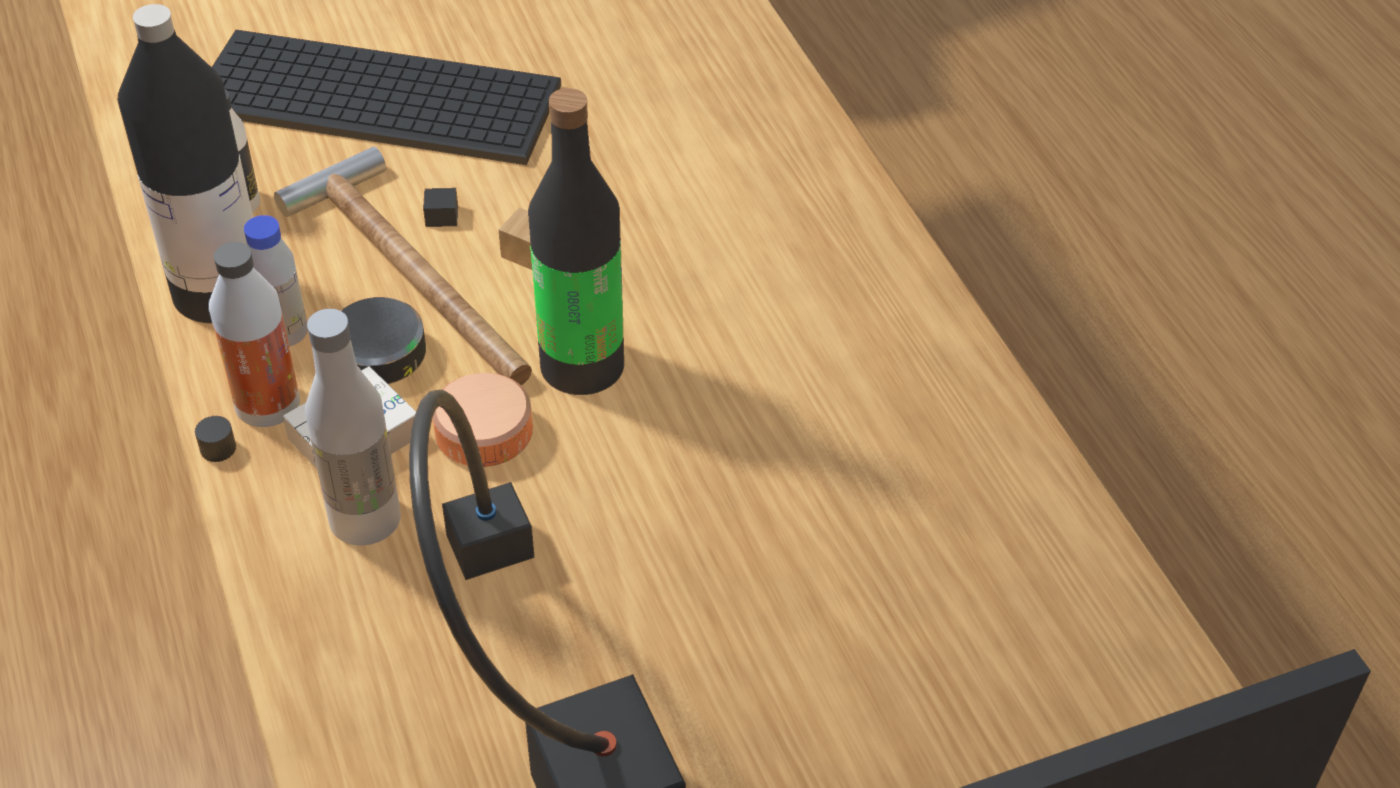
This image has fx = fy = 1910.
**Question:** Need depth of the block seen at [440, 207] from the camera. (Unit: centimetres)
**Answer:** 182 cm.

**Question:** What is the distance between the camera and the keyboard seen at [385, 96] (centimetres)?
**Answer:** 194 cm.

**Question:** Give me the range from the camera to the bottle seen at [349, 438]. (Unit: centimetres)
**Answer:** 148 cm.

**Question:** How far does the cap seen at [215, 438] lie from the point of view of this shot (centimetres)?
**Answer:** 162 cm.

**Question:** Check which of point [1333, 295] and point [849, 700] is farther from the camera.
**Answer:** Point [1333, 295].

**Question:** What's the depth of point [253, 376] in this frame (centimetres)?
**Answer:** 161 cm.

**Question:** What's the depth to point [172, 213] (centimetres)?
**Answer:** 165 cm.

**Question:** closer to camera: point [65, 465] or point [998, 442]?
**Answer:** Point [998, 442].

